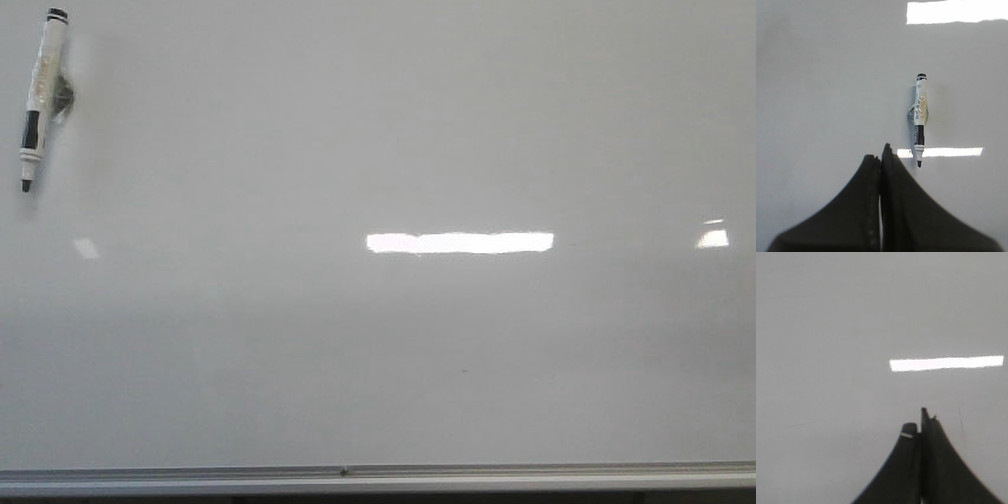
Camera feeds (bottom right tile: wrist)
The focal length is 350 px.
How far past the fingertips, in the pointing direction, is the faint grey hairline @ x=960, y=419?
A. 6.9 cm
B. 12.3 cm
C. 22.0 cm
C
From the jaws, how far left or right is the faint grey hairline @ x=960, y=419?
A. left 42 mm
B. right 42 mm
B
